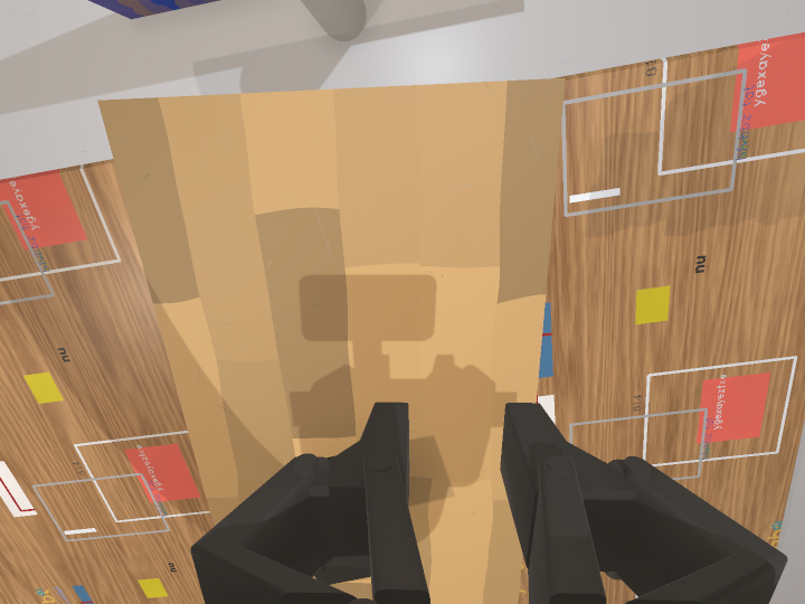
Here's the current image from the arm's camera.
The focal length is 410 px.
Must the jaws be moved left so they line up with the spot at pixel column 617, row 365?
no
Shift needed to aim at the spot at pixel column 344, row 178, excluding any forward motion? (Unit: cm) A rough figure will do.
5 left; 6 up
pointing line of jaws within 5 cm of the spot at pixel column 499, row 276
yes
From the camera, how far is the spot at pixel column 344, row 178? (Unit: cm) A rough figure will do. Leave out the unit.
20
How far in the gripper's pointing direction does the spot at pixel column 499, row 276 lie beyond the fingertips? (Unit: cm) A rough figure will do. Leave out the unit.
12
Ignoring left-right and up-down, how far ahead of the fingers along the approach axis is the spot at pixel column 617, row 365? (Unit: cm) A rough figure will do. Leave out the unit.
12
